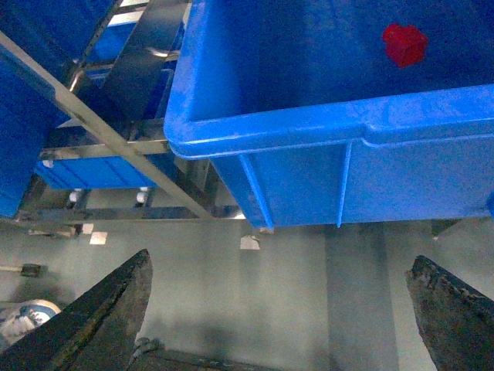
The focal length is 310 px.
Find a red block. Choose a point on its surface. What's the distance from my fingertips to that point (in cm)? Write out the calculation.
Where the fingertips would meet: at (279, 262), depth ≈ 10.1 cm
Red block: at (403, 42), depth ≈ 38.6 cm
Forward = object depth − fingertip depth = 38.6 − 10.1 = 28.5 cm
Right of the fingertips ≈ 18.1 cm
Down from the fingertips ≈ -21.0 cm
Straight-line distance = √(forward² + right² + down²) = √(28.5² + 18.1² + (-21.0)²) = 39.8 cm
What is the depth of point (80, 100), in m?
0.361
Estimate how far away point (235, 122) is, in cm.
17.6
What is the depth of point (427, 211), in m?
0.270
